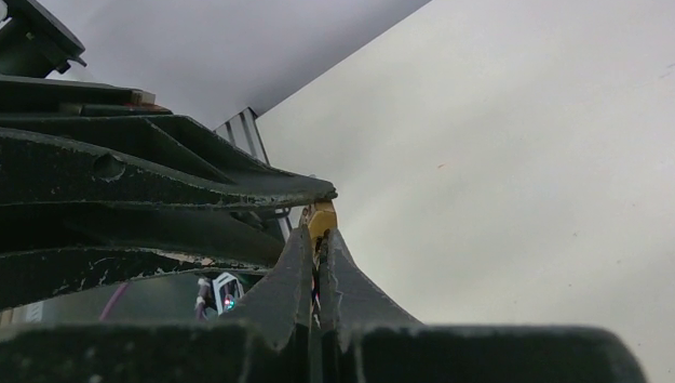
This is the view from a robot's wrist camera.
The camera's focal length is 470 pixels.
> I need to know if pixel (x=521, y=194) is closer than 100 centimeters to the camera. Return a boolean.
True
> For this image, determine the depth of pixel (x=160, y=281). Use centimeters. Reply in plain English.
Pixel (x=160, y=281) is at a depth of 67.1 centimeters.
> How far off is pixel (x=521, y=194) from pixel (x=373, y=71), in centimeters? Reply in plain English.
The distance separating pixel (x=373, y=71) and pixel (x=521, y=194) is roughly 30.5 centimeters.
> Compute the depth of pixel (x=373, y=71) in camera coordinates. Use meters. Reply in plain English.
Pixel (x=373, y=71) appears at a camera distance of 0.699 meters.
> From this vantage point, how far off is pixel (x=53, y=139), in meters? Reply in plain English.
Relative to the camera, pixel (x=53, y=139) sits at a depth of 0.129 meters.
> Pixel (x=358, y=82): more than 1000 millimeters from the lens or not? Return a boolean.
False
